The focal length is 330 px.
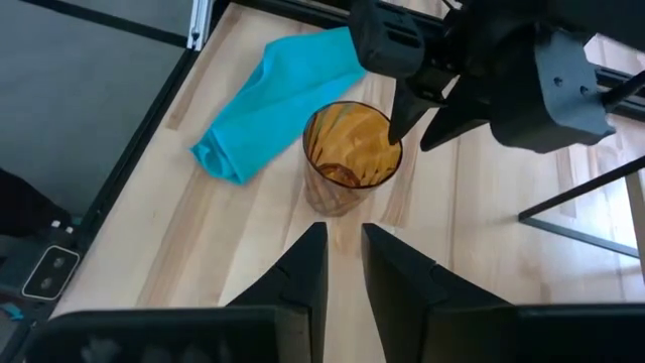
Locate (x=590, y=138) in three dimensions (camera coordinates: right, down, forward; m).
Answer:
(0.144, -0.024, 0.173)

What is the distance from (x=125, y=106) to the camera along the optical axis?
1.28m

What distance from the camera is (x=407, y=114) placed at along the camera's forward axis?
0.25 m

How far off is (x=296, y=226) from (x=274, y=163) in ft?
0.27

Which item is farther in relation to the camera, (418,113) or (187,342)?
(418,113)

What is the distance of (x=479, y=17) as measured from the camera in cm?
19.4

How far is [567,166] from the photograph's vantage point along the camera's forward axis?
45.4 centimetres

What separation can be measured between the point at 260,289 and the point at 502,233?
41.0 centimetres

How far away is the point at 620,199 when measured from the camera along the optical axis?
17.47 inches

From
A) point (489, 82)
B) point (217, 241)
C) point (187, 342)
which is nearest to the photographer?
point (187, 342)

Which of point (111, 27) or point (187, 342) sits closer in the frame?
point (187, 342)

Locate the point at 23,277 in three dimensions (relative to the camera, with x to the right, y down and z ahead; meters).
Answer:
(-0.240, 0.076, 0.261)

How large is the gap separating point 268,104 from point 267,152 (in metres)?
0.07

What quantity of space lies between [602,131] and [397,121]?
0.425ft

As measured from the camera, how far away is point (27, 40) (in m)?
1.35

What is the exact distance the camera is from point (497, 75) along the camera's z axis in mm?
193

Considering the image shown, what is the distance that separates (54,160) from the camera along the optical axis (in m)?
1.15

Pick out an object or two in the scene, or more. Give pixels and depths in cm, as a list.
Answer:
- cup (350, 156): 36.3 cm
